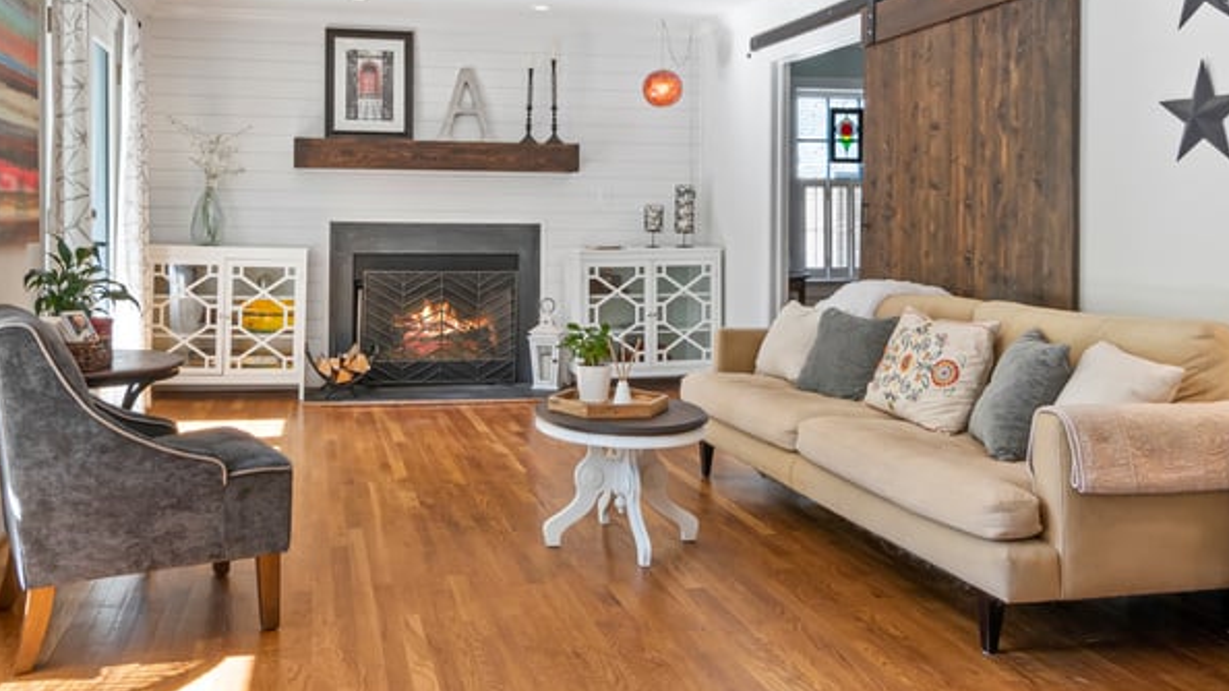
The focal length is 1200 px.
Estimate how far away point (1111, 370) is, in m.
3.434
